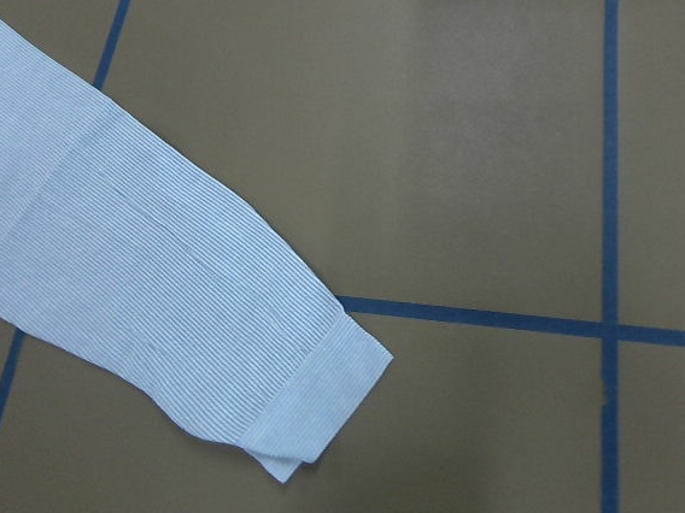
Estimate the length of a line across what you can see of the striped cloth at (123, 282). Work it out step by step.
Real span ≈ 15.3 cm
Edge pixels: (71, 351), (205, 175)
Apparent span = sqrt((205 - 71)^2 + (351 - 175)^2) = 221 px
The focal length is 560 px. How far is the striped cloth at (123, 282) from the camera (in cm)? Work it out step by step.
Distance = focal length * real span / apparent span = 560 * 15.3 / 221 = 38.8 cm
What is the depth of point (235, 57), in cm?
44.4
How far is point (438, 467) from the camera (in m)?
0.338
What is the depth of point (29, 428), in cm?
37.3
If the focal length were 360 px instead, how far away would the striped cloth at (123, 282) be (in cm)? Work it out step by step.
Distance = focal length * real span / apparent span = 360 * 15.3 / 221 = 24.9 cm
